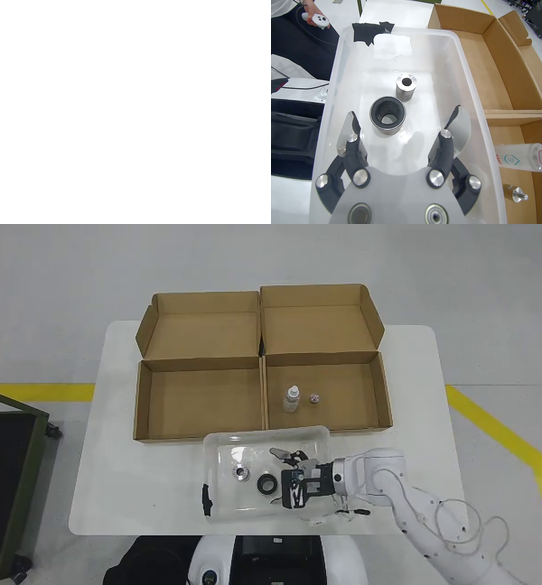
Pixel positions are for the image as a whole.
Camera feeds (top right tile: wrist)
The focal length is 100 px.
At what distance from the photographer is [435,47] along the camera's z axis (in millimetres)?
193

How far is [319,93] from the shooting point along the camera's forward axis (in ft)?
1.47

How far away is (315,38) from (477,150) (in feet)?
2.47

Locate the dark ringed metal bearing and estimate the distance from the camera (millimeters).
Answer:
(388, 115), 205 millimeters

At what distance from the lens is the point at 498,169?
0.10 meters

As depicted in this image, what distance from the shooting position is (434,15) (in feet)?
0.84

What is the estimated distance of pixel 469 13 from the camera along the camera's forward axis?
0.27 metres

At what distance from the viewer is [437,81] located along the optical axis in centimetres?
23.6

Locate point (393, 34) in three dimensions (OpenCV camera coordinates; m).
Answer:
(-0.017, -0.124, 0.165)

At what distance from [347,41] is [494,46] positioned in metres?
0.41

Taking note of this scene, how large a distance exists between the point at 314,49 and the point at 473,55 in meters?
0.68

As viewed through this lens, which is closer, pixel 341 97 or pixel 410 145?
pixel 341 97

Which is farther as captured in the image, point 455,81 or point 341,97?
point 455,81

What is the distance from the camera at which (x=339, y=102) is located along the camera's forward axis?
5.60 inches

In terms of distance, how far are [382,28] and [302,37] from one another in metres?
0.55

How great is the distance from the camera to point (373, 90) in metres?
0.23

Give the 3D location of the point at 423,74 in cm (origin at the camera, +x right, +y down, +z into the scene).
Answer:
(5.1, -8.4, 25.1)
